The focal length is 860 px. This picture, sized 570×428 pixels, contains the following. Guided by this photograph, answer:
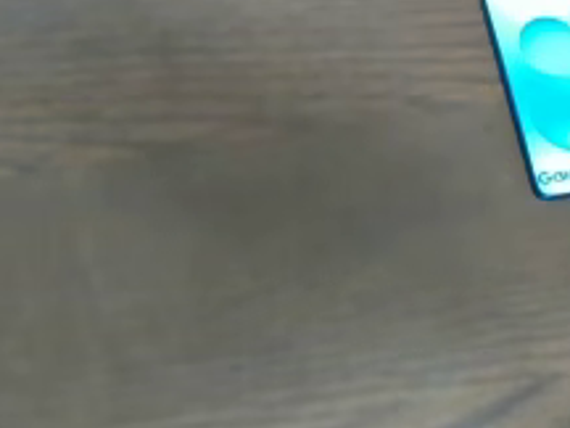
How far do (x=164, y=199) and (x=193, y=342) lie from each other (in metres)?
0.088

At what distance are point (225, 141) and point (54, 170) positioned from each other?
0.100m

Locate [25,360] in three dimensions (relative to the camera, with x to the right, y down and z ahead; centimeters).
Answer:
(-13.7, 7.9, 48.2)

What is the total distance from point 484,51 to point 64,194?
280 millimetres

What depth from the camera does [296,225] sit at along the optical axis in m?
0.514

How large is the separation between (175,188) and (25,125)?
0.097m

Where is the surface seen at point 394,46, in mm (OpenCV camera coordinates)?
(73, -110, 563)

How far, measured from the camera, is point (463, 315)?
0.495 m

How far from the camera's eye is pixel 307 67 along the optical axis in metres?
0.555

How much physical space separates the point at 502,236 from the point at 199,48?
224mm

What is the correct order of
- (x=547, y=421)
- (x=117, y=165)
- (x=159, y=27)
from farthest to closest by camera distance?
(x=159, y=27) → (x=117, y=165) → (x=547, y=421)

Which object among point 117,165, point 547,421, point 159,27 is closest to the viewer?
point 547,421

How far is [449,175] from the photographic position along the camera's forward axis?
0.528 meters

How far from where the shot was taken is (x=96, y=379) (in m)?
0.478

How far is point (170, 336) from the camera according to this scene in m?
0.488

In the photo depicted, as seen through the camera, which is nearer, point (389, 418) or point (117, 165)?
point (389, 418)

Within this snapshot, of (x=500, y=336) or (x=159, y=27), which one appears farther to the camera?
(x=159, y=27)

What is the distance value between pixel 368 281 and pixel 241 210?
86mm

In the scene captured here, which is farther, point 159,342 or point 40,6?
point 40,6

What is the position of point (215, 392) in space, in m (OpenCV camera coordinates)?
(-0.037, 0.097, 0.477)

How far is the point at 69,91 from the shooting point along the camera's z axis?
544 mm

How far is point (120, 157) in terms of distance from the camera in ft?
1.731

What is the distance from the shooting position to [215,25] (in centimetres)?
56.5
